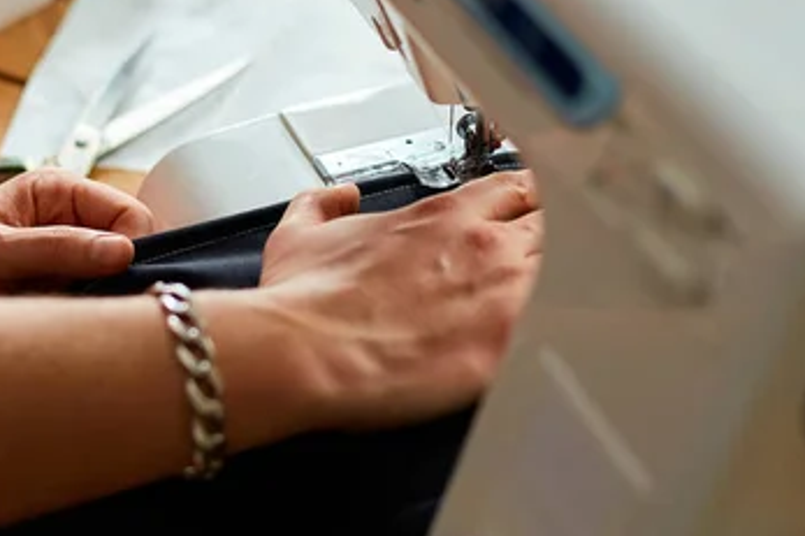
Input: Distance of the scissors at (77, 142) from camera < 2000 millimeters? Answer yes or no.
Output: yes
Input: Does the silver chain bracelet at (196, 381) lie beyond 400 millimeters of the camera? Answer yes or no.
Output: yes
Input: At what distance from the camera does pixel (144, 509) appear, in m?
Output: 0.813 meters
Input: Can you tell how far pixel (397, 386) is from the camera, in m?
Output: 0.786 meters
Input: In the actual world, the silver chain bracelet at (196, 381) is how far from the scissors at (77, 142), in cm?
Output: 30.2 centimeters
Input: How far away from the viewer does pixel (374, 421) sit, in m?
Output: 0.787 meters
